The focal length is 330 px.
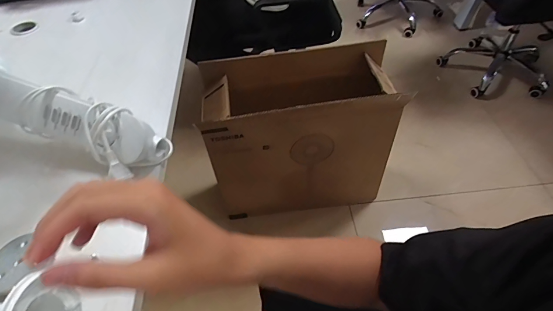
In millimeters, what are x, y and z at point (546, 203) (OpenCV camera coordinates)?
(949, 169, 1154)

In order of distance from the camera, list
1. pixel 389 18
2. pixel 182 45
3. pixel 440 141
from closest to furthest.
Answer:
pixel 182 45 < pixel 440 141 < pixel 389 18

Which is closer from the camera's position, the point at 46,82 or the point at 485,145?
the point at 46,82

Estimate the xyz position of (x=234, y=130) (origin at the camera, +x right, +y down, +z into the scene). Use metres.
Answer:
(-0.119, -0.071, 0.926)

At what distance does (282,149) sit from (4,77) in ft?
2.237

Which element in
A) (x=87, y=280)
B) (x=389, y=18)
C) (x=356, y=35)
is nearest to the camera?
(x=87, y=280)

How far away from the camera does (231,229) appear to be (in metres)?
1.304

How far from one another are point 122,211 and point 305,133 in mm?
777

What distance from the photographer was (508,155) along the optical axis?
4.642ft

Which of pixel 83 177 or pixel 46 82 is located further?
pixel 46 82

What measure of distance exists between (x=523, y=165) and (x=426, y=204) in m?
0.511

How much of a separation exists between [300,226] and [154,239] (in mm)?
1138

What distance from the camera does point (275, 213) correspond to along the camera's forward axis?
1287 mm

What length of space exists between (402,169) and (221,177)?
839 millimetres

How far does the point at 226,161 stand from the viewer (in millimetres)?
1054

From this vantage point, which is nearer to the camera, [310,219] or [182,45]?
[182,45]

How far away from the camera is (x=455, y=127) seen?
1.410 meters

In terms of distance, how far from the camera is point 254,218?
4.247 ft

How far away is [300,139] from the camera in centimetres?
98.4

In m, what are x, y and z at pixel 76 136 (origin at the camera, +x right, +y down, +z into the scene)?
(-0.312, -0.029, 0.511)

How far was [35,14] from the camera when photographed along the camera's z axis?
2.833 feet

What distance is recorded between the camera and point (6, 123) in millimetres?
534

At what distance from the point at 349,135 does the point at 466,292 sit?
73.6 centimetres
